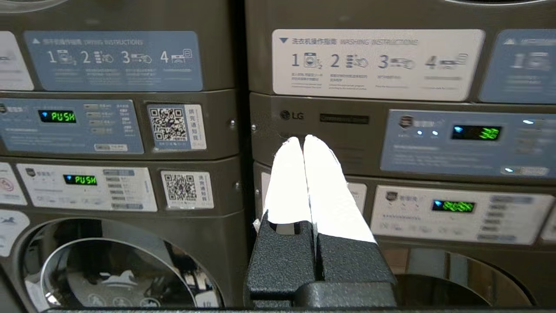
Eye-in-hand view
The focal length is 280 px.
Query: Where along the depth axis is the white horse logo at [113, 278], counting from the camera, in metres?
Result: 0.722
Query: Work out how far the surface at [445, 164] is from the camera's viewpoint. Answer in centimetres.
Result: 45.4
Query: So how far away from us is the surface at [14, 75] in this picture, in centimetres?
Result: 48.9
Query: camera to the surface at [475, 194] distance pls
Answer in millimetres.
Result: 476
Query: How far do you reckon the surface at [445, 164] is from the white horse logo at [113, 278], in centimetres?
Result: 80.1
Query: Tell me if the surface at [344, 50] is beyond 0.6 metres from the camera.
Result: no
